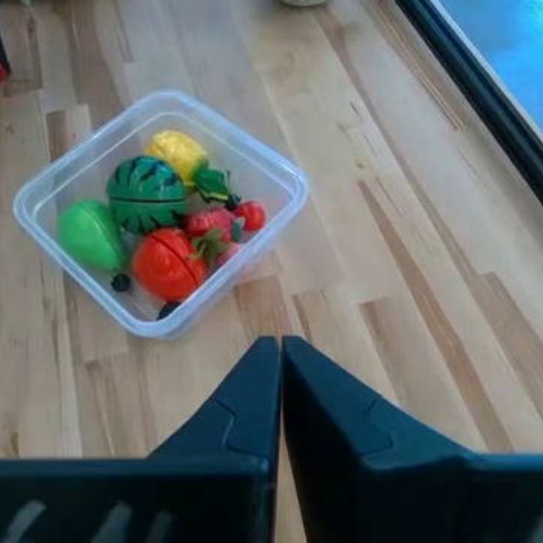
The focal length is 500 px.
Query: Is a small rightward camera yaw a good way to centre the produce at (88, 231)?
Result: No
Query: With col = int(2 * x / width), which index would the produce get, column 0 or column 1?
Result: Column 0
